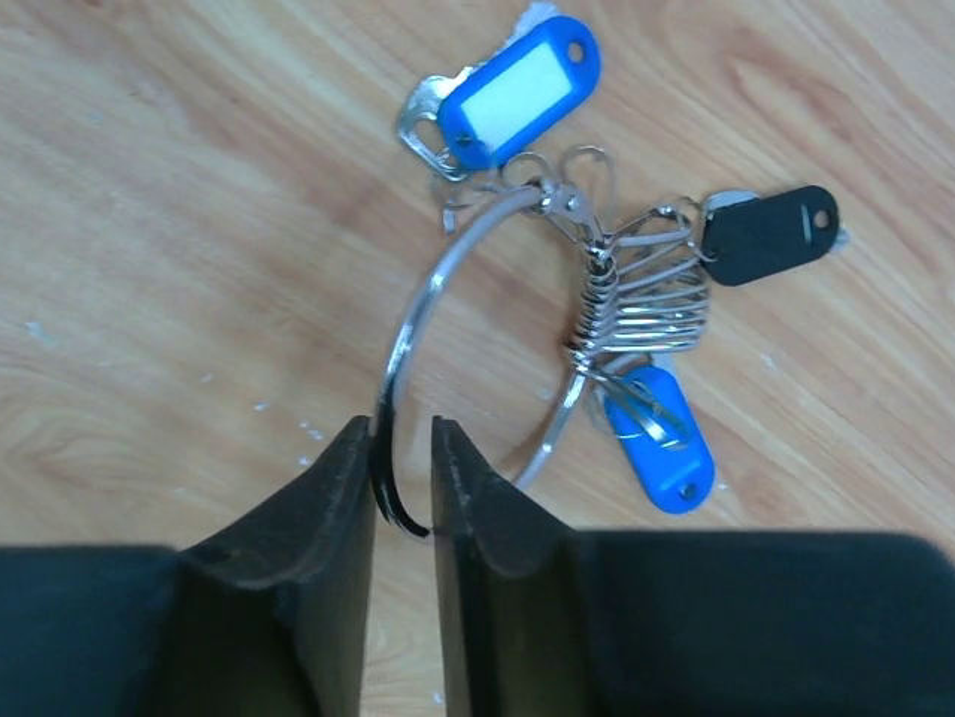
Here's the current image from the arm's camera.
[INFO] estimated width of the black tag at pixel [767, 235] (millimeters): 21
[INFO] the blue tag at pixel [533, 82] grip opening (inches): 0.8
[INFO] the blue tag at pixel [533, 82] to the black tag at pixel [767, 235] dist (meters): 0.081
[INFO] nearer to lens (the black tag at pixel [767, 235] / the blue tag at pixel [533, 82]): blue tag
